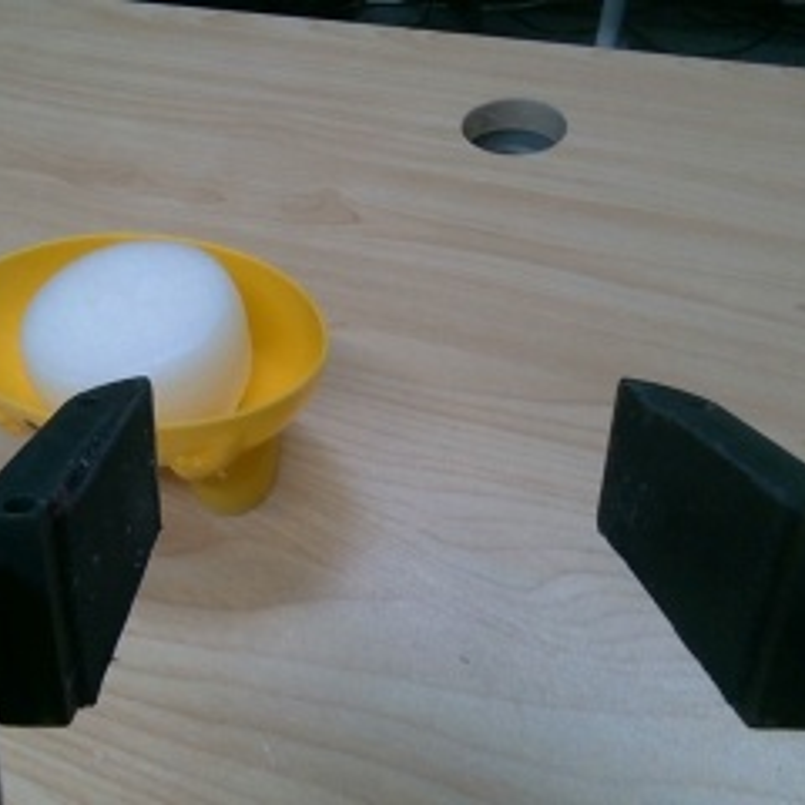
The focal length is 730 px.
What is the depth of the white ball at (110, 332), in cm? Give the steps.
Real span ≈ 6.4 cm
Edges: (21, 332), (246, 332)
Span in pixels = 246 - 21 = 225 px
Distance = focal length * real span / span in pixels = 730 * 6.4 / 225 = 20.8 cm
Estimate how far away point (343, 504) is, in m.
0.232
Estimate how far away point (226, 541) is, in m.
0.228
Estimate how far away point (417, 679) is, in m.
0.196
